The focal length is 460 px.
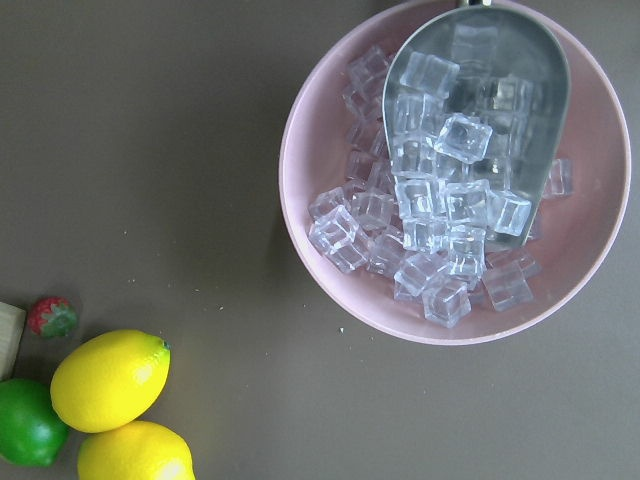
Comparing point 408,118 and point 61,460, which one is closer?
point 408,118

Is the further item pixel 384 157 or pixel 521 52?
pixel 384 157

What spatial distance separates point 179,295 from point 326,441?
0.549 ft

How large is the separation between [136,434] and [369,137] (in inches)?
10.69

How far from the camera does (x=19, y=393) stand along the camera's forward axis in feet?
1.09

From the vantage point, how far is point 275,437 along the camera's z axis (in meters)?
0.37

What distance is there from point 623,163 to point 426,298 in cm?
13.7

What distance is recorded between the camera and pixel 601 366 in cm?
36.5

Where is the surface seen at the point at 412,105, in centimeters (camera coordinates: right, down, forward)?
(5.4, -7.8, 27.0)

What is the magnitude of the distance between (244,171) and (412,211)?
14.8 cm

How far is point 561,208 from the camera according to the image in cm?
30.8

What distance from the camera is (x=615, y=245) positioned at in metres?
0.36

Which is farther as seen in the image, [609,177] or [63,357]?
[63,357]

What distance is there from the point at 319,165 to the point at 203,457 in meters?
0.26

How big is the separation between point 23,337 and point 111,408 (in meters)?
0.12

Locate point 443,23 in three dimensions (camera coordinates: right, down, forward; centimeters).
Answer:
(6.7, -11.7, 25.2)

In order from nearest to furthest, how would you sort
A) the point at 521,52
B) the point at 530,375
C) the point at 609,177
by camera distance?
the point at 521,52 < the point at 609,177 < the point at 530,375

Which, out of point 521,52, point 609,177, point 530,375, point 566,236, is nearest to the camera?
point 521,52

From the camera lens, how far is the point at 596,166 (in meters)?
0.28

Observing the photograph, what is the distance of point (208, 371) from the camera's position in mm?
373

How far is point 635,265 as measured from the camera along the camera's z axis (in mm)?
360

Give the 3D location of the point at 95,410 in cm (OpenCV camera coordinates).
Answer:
(-15.4, 11.8, 31.6)

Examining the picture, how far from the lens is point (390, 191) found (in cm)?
30.6
